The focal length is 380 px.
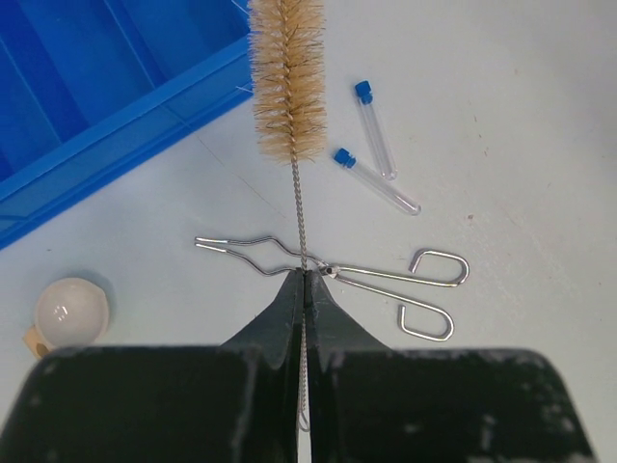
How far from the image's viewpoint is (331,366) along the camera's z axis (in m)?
0.04

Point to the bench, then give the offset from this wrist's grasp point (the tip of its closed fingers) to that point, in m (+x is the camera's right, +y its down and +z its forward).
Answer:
(521, 116), offset (0.184, -0.121, 0.176)

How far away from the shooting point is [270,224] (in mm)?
337

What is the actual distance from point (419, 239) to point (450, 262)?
0.03 meters

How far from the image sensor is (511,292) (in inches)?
12.86

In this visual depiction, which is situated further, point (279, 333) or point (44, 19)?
point (44, 19)

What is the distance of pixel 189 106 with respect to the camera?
293 mm

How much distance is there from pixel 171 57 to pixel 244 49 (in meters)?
0.12

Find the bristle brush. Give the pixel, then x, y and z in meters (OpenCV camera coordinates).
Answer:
(287,77), at (-0.008, -0.051, 0.122)

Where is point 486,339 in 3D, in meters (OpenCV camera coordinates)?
(0.153, 0.091, 0.328)

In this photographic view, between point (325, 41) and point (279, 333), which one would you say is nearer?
point (279, 333)

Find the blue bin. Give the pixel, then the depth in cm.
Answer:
[87, 105], 33.9 cm

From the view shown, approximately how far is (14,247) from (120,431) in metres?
0.41

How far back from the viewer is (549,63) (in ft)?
1.06

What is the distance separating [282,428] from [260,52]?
0.11 metres

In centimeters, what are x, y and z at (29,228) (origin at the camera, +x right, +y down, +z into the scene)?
(-25.2, -0.6, 33.3)

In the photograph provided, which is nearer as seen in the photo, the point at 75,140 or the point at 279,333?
the point at 279,333

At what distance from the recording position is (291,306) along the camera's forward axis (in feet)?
0.34

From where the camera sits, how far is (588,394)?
0.33 m

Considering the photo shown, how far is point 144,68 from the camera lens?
32.3 centimetres
